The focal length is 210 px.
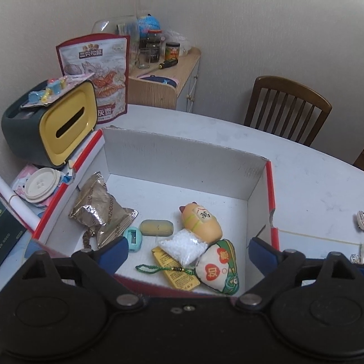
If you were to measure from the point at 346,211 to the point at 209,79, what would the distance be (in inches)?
38.30

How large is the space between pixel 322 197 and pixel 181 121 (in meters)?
0.410

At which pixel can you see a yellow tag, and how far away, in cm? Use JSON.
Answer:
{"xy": [178, 273], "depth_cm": 25.9}

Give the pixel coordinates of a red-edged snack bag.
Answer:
(96, 73)

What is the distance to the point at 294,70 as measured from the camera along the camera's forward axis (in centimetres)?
90.5

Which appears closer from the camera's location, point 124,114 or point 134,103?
point 124,114

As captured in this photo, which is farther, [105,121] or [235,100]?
[235,100]

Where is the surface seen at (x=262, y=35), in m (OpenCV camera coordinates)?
(0.395, -0.753, 0.810)

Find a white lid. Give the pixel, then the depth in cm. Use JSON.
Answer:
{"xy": [42, 183], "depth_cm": 34.1}

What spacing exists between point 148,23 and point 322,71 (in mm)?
949

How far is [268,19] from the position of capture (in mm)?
736

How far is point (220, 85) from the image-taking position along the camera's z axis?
1.090 meters

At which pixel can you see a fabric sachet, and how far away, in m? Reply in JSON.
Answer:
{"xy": [219, 269], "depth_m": 0.254}

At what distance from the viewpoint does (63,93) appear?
0.313m

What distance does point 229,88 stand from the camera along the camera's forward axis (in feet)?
3.583

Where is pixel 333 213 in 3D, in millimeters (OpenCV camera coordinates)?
(352, 71, 392)

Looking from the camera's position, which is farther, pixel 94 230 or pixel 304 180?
pixel 304 180

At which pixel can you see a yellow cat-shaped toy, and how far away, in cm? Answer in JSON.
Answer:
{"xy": [201, 221], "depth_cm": 29.7}

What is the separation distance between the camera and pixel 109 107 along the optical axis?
1.609ft

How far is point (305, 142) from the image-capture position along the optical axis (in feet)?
3.502

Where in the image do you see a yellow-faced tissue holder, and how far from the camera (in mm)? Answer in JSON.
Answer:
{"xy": [63, 123], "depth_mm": 352}

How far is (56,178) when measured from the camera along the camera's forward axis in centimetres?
34.9

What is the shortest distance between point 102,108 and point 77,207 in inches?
12.33
